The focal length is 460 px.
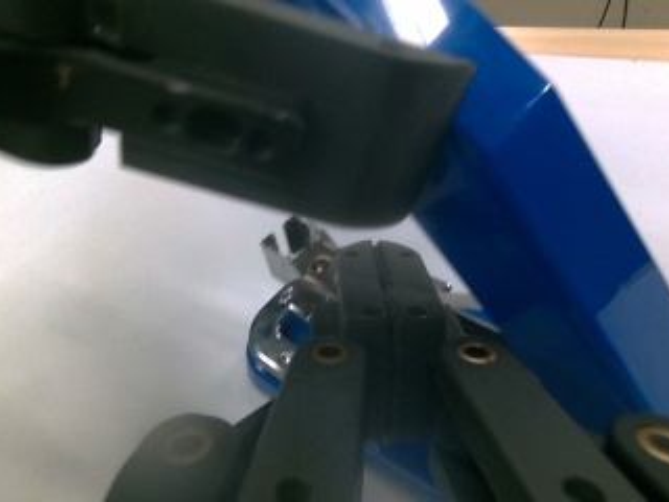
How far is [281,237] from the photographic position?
0.431ft

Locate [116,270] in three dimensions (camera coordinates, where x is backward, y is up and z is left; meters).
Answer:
(-0.203, -0.009, 0.098)

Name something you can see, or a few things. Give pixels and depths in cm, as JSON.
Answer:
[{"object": "opened stapler", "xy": [563, 252], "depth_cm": 6.5}]

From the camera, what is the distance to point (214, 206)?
224 millimetres

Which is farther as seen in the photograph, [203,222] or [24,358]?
[203,222]

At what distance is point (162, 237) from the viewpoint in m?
0.215

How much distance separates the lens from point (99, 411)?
0.491 ft

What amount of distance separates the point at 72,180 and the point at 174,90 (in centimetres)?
27.6

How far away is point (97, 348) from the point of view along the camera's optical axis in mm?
171

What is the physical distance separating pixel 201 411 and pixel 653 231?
16.4 centimetres

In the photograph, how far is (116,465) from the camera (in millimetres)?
134

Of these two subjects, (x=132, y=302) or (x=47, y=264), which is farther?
(x=47, y=264)

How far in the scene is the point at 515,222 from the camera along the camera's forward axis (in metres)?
0.062

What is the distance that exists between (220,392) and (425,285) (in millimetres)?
86

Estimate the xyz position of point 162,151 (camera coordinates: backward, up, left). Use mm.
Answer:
(-47, 10, 18)

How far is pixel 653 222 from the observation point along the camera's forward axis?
16.0 centimetres

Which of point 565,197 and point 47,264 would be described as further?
point 47,264

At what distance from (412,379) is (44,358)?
153 mm
